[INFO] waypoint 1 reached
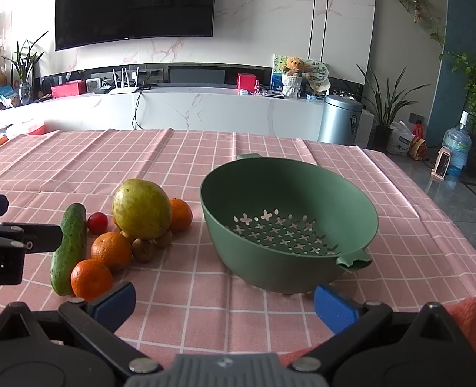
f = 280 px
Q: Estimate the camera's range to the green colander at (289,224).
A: Roughly 0.38 m
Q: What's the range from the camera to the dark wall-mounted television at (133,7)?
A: Roughly 1.50 m
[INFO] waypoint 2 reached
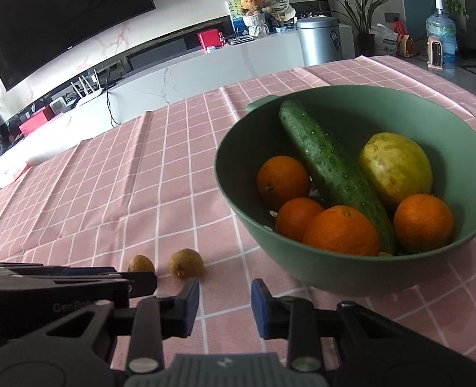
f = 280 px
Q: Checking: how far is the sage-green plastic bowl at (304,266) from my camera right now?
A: Roughly 0.13 m
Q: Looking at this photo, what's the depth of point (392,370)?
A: Roughly 0.04 m
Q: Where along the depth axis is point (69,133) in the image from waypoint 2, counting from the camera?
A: Roughly 1.57 m
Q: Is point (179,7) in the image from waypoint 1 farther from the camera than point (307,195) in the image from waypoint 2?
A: Yes
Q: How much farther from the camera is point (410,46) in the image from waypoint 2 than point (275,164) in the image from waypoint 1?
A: 1.31 m
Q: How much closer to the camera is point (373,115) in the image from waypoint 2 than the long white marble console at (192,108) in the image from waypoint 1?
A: 1.53 m
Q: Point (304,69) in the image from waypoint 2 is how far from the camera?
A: Roughly 0.53 m
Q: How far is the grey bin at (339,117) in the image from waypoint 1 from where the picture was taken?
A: Roughly 1.58 m
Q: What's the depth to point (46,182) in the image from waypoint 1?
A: Roughly 0.43 m
